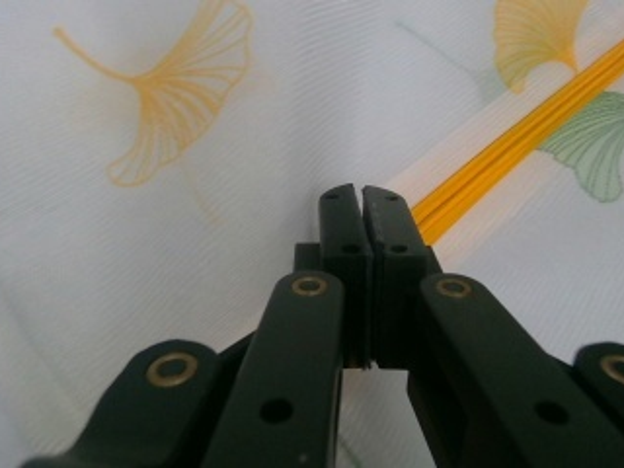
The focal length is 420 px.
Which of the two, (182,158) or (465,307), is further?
(182,158)

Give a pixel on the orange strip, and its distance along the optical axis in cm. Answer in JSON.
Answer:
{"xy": [539, 125], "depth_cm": 13.1}

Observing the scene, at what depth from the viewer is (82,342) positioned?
104 mm

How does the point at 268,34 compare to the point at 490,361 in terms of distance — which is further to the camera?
the point at 268,34

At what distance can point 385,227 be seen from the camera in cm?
8.7

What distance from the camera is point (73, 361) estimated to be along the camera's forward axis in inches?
4.01

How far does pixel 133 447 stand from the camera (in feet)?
0.153

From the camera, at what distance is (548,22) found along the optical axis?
142mm

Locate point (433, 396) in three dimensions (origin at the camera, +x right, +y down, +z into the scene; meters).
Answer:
(0.021, 0.027, 0.070)

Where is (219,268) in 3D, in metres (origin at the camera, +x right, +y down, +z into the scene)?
(-0.024, 0.009, 0.111)

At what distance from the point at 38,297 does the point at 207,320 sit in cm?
4.2

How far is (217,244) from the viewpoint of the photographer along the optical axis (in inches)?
4.45

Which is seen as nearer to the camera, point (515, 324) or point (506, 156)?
point (515, 324)

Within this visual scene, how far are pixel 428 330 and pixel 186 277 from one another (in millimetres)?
66

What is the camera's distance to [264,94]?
0.414ft

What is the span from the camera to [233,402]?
5.0 centimetres

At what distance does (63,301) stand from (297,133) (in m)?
0.075

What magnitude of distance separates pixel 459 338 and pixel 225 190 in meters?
0.077
